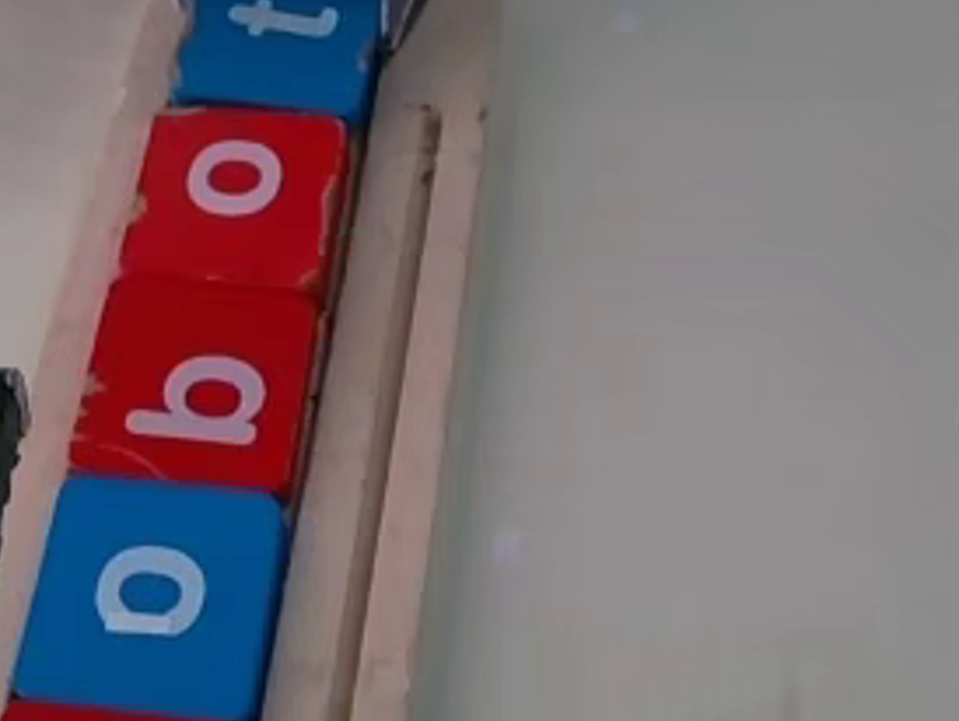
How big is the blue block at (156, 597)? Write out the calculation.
True size ≈ 3.1 cm
Opposite edges: (41, 582), (273, 613)
Size in pixels = √((273 - 41)² + (613 - 582)²) = 234 px
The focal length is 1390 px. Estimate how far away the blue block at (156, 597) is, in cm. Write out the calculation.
Distance = focal length × true size / size in pixels = 1390 × 3.1 / 234 = 18.4 cm
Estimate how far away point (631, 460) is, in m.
0.197
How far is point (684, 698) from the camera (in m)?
0.180
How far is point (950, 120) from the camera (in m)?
0.223
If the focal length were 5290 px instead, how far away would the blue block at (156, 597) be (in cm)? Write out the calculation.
Distance = focal length × true size / size in pixels = 5290 × 3.1 / 234 = 70.1 cm
